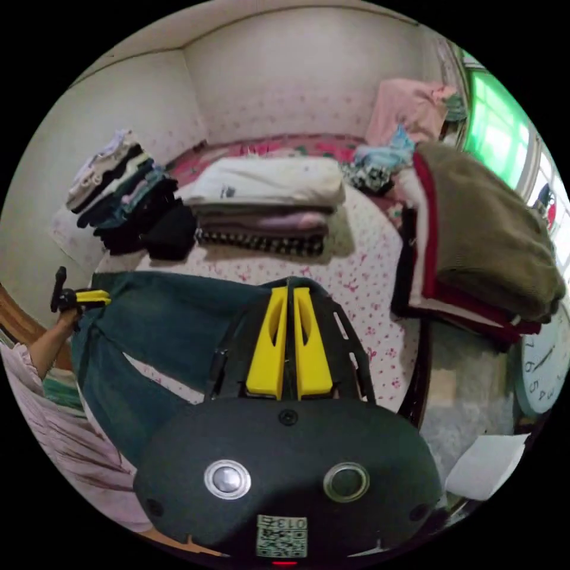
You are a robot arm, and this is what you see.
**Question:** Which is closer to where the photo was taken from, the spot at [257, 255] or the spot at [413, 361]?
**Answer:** spot at [413, 361]

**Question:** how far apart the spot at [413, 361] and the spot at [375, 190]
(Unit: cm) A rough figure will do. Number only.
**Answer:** 73

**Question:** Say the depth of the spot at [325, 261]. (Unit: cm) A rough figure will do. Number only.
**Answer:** 39

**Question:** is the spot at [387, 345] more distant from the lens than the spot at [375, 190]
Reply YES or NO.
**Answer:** NO

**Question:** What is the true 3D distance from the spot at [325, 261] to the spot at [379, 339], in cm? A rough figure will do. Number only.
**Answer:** 21

